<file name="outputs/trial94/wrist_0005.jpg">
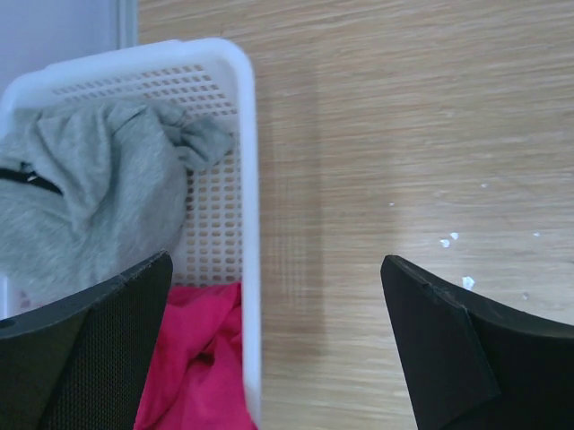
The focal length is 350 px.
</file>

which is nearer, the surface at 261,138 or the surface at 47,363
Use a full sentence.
Looking at the surface at 261,138 and the surface at 47,363, what sits nearer the lens is the surface at 47,363.
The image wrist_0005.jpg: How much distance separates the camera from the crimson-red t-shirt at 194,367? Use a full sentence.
Relative to the camera, the crimson-red t-shirt at 194,367 sits at a depth of 281 millimeters.
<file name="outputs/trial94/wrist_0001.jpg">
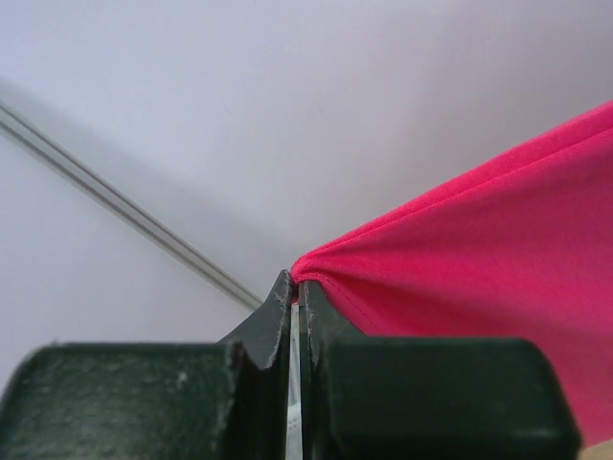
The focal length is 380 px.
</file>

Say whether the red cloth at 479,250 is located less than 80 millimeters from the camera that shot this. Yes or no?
No.
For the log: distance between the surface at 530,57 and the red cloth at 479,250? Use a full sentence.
The red cloth at 479,250 lies at a distance from the surface at 530,57 of about 603 millimeters.
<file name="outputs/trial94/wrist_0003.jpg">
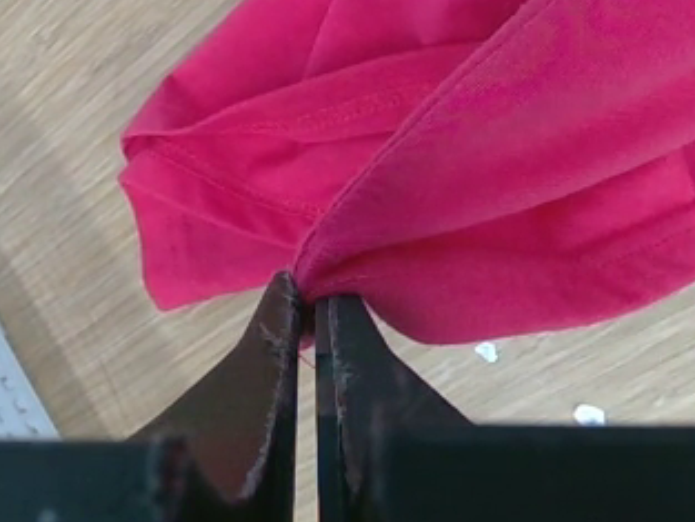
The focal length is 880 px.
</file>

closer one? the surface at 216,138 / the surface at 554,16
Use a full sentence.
From the camera's viewpoint, the closer of the surface at 216,138 and the surface at 554,16 is the surface at 554,16.
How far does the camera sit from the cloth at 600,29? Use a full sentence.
Measured from the camera, the cloth at 600,29 is 184 millimeters away.
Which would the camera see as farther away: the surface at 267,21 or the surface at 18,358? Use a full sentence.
For the surface at 267,21 versus the surface at 18,358, the deeper object is the surface at 18,358.
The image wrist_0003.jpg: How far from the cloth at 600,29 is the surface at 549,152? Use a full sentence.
The 3D distance between the surface at 549,152 and the cloth at 600,29 comes to 28 millimeters.
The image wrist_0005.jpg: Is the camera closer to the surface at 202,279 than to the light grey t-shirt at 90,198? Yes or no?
No.
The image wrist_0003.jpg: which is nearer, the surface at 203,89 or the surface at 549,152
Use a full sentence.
The nearer to the camera, of the surface at 203,89 and the surface at 549,152, is the surface at 549,152.
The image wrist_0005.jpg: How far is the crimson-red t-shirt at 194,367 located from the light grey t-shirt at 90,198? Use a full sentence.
A string stretched from the crimson-red t-shirt at 194,367 to the light grey t-shirt at 90,198 would measure 166 millimeters.
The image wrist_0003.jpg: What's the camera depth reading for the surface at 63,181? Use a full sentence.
From the look of it, the surface at 63,181 is 353 millimeters from the camera.
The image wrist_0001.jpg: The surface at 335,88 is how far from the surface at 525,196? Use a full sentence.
Between the surface at 525,196 and the surface at 335,88, the distance is 491 millimeters.
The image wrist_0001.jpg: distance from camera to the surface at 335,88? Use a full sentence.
The camera is separated from the surface at 335,88 by 612 millimeters.
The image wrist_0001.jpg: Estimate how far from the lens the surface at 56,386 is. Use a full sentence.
The camera sees the surface at 56,386 at a depth of 31 millimeters.
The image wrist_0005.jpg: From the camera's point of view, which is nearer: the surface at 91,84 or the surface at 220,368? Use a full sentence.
Of the surface at 91,84 and the surface at 220,368, the lower depth value goes to the surface at 220,368.
